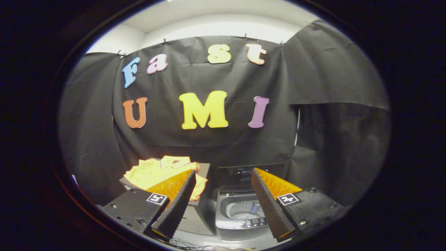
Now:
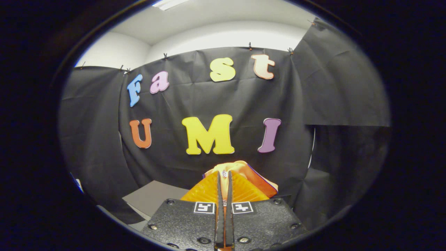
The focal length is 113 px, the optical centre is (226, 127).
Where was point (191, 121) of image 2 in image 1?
[188, 96]
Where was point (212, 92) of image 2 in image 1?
[208, 72]
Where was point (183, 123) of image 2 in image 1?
[180, 98]
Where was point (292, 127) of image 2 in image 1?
[278, 106]
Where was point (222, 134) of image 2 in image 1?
[217, 108]
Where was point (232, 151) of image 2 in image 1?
[226, 124]
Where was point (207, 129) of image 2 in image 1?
[203, 104]
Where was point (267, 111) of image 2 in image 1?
[257, 90]
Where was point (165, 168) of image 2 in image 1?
[162, 146]
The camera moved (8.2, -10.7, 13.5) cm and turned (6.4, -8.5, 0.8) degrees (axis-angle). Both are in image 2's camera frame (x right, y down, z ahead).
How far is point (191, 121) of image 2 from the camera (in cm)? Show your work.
In image 1: (188, 96)
Lens distortion: too large to triangulate
Depth by eye ≈ 76.1 cm
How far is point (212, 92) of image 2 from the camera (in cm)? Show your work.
In image 1: (208, 72)
Lens distortion: too large to triangulate
Depth by eye ≈ 73.8 cm
